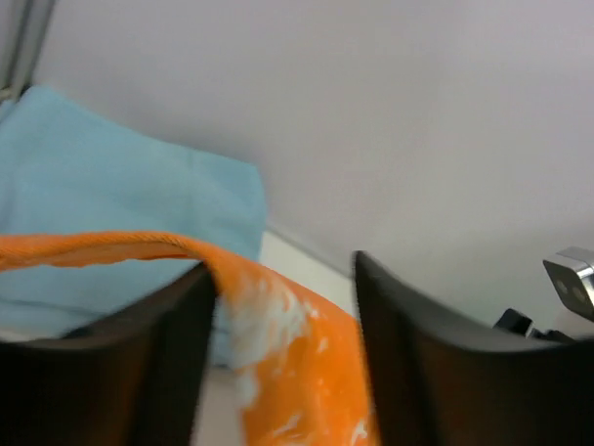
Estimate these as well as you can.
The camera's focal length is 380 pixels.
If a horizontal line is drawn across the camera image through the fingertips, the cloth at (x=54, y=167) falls above it.
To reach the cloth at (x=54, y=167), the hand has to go left.
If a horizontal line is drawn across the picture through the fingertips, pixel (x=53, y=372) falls below it.
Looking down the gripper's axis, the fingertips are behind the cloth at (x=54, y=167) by 21.4 cm.
